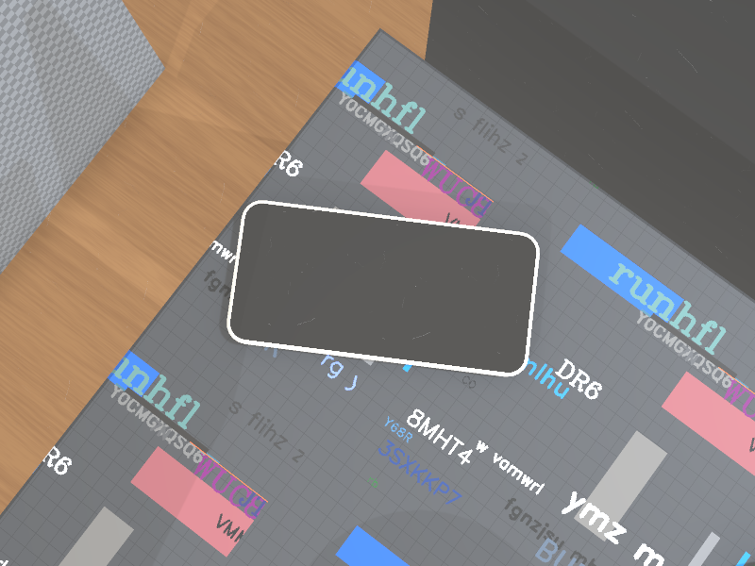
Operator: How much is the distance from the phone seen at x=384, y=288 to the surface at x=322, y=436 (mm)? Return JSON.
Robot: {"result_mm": 84}
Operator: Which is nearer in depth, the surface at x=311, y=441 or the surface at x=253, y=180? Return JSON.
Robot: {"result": "surface at x=311, y=441"}
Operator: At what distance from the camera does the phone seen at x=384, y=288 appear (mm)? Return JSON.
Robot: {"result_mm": 540}
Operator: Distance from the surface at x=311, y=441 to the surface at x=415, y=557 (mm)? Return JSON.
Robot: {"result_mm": 80}
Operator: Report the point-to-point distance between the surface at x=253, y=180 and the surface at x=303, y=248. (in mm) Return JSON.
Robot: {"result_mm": 774}
